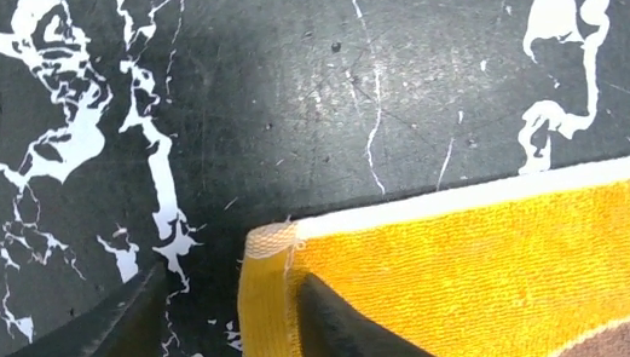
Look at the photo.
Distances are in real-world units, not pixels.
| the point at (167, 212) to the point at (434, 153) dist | 7.7 cm. |
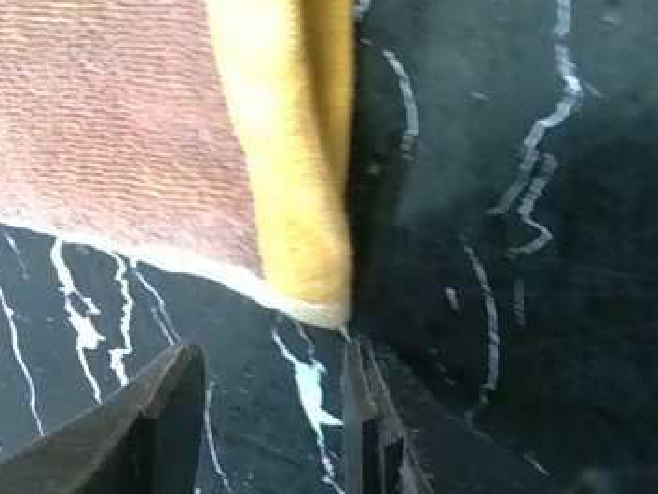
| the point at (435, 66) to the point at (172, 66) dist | 4.8 cm. |
